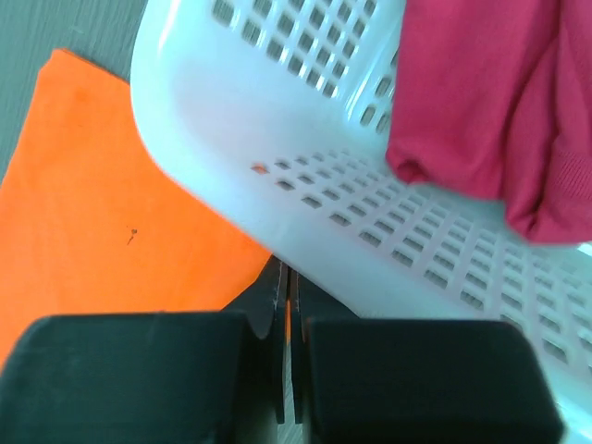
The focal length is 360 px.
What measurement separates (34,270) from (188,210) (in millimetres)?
188

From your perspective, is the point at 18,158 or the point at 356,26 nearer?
the point at 356,26

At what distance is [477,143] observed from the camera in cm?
14.4

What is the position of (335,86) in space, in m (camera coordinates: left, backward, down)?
(-0.019, -0.177, -0.066)

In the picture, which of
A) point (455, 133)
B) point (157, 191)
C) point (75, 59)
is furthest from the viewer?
point (75, 59)

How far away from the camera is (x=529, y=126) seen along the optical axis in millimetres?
135

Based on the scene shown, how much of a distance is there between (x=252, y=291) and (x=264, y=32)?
0.096 meters

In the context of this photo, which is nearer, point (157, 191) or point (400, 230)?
point (400, 230)

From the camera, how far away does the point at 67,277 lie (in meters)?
0.306

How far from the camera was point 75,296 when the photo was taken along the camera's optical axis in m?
0.302

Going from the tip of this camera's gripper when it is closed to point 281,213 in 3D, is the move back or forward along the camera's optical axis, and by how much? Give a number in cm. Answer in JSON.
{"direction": "back", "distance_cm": 5.0}

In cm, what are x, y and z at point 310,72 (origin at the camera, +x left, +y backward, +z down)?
(-0.6, -16.3, -6.7)

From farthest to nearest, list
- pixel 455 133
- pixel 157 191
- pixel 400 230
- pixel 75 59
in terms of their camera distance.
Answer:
pixel 75 59 → pixel 157 191 → pixel 455 133 → pixel 400 230

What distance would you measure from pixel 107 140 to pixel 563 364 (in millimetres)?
300

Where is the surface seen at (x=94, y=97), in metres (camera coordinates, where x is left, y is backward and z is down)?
(0.158, -0.281, -0.097)

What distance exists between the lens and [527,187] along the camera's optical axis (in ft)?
0.445

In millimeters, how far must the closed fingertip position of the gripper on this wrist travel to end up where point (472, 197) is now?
81

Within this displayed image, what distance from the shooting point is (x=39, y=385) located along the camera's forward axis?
3.0cm

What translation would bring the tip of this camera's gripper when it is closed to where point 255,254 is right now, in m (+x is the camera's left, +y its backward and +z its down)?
(0.023, -0.077, 0.003)

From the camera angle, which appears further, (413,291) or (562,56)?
(562,56)

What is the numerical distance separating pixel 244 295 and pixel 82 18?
0.303 m

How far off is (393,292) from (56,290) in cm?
32.6

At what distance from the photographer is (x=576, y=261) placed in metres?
0.144

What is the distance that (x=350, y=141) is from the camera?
17.9cm

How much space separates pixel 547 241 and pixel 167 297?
22.9cm

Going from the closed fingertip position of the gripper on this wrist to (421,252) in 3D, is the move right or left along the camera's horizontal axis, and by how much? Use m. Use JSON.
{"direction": "right", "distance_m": 0.039}

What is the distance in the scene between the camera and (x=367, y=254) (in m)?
0.094
